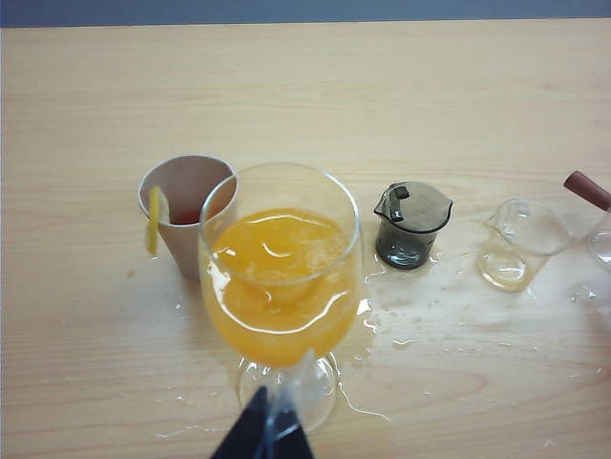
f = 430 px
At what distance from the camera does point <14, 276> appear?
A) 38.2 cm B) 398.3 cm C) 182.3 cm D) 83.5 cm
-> A
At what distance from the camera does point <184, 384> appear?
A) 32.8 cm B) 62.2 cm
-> A
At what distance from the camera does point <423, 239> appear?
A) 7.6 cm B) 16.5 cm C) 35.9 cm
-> C
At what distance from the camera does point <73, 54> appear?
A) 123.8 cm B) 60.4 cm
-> B
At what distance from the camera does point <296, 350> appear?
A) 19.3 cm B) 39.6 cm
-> A
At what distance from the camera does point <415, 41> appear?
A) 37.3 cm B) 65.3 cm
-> B
